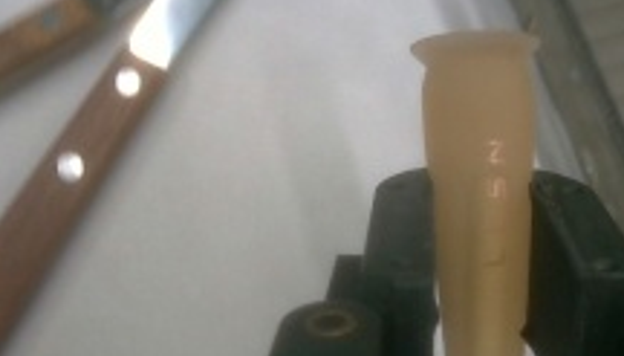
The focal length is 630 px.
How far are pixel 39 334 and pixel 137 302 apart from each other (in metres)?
0.025

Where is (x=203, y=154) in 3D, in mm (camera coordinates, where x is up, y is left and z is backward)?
(7, 30, -187)

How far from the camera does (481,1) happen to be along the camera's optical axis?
19.6 centimetres

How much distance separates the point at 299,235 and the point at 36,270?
0.066m

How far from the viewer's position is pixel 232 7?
20.0 cm

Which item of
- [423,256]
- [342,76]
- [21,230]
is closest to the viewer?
[423,256]

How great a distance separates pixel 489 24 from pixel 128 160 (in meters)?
0.115

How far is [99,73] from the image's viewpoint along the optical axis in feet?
0.644

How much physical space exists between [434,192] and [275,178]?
0.333 ft

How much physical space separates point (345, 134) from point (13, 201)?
0.092 m

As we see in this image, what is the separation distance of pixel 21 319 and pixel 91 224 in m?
0.029

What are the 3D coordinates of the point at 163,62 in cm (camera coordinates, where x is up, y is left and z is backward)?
(3.3, 4.1, -18.8)

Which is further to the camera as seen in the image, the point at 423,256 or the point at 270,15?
the point at 270,15

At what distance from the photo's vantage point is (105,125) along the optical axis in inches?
7.07

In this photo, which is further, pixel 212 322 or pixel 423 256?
pixel 212 322

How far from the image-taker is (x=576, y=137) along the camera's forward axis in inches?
6.77

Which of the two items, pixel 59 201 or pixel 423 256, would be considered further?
pixel 59 201

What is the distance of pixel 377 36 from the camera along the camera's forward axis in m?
0.194

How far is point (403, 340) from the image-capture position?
7.0cm

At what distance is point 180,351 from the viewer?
0.171m

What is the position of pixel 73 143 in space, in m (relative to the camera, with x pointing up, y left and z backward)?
(0.009, 0.061, -0.178)

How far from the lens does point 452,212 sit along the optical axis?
82 millimetres

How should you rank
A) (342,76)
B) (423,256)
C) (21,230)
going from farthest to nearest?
(342,76) → (21,230) → (423,256)
